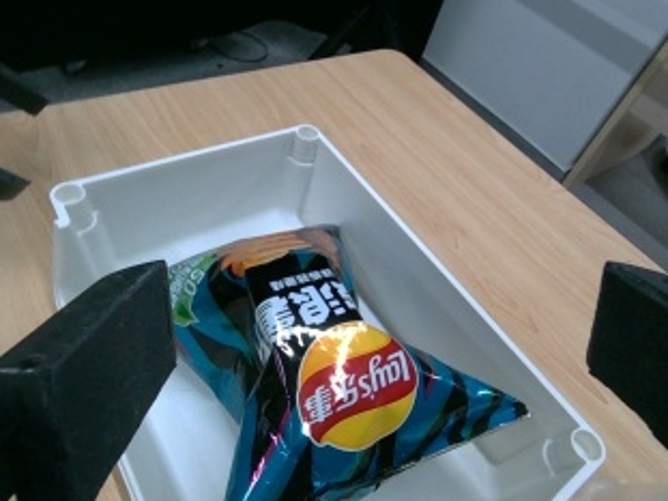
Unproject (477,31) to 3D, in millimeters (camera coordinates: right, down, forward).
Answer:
(463, -705, 1487)

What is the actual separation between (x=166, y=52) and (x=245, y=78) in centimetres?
126.0

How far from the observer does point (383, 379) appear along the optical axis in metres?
0.210

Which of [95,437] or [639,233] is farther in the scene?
[639,233]

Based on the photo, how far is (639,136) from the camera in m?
1.550

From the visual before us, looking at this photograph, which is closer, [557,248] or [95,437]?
[95,437]

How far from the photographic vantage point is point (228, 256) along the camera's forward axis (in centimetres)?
25.4

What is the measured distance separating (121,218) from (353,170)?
0.537ft

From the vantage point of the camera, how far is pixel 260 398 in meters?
0.206

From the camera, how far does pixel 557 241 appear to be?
0.456m

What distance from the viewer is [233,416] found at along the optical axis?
28.2 cm

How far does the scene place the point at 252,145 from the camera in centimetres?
34.2

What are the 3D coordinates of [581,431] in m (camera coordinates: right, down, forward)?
(0.130, 0.095, 0.243)

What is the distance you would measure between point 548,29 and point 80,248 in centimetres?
142.8

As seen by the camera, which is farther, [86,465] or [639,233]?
[639,233]

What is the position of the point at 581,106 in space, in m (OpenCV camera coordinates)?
(0.720, -0.420, 1.341)

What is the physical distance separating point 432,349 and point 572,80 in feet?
4.279

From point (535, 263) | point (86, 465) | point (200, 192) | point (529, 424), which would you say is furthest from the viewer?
point (535, 263)

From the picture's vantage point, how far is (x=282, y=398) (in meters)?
0.198

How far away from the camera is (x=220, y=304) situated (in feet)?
0.829

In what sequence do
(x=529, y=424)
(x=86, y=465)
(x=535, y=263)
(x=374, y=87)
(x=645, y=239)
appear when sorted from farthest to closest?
(x=645, y=239) > (x=374, y=87) > (x=535, y=263) > (x=529, y=424) > (x=86, y=465)

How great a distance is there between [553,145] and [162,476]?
4.928 feet

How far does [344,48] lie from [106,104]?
1.236 meters
